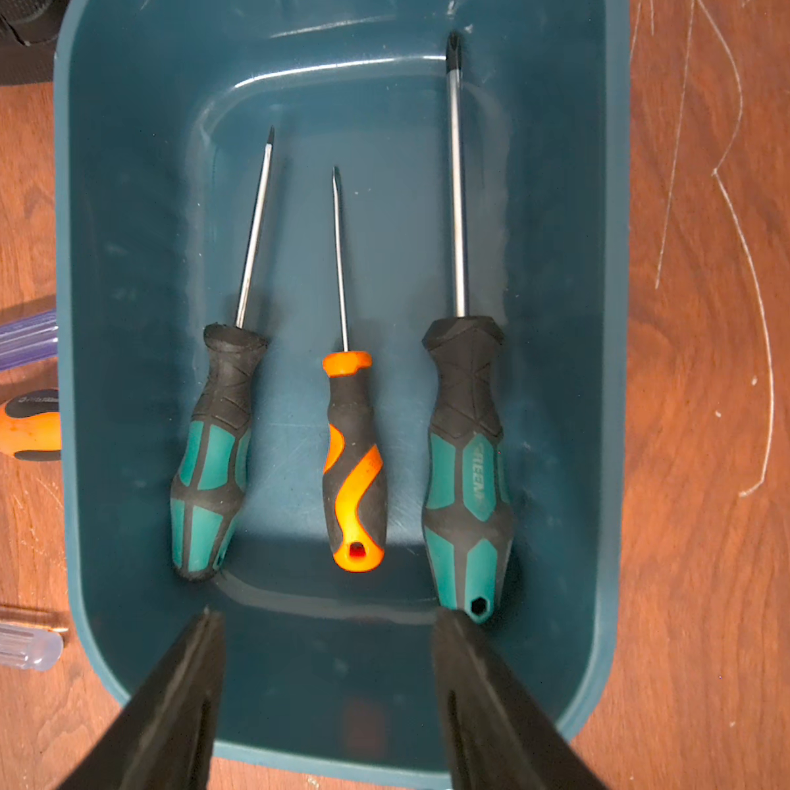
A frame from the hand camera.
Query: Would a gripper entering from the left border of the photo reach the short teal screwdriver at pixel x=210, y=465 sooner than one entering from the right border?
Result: yes
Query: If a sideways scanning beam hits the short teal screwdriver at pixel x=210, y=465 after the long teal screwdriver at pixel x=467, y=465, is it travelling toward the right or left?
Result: left
